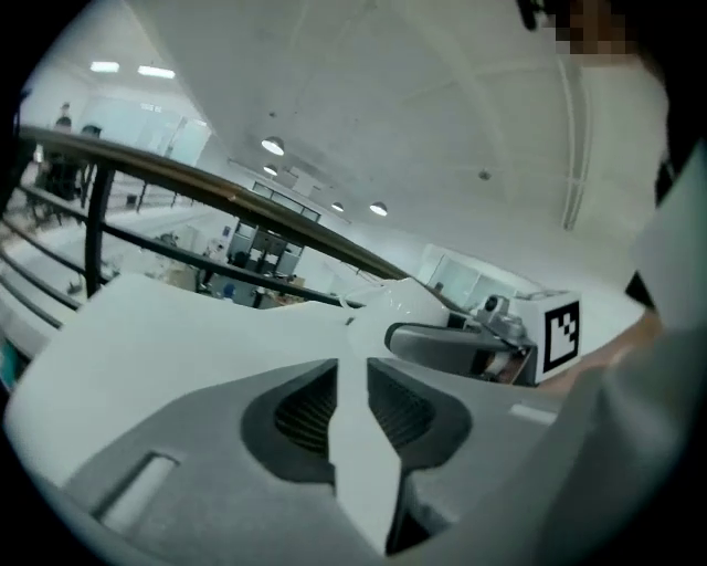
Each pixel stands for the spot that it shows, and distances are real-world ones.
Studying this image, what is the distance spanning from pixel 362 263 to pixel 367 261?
0.063 ft

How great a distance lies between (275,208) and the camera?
42.0 cm

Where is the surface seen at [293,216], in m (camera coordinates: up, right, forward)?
(0.184, -0.173, 0.450)

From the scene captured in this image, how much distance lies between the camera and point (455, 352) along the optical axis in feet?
0.45

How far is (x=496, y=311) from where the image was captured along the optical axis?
0.14m

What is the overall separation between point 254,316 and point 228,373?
0.626 feet

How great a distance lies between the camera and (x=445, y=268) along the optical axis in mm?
5925

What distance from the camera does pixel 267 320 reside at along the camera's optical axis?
0.39 m

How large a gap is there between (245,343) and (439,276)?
6.72 m

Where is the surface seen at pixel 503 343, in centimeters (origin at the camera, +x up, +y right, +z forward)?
(-5.5, 12.9, 11.0)

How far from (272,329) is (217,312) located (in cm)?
13.1

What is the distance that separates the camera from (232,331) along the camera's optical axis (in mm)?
284

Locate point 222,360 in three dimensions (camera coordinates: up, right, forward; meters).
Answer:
(-0.130, -0.208, 0.210)

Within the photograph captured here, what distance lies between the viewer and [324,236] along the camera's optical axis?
1.689 ft

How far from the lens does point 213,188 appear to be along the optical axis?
314mm

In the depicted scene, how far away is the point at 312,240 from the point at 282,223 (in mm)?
104

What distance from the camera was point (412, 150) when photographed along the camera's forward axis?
3.15 m
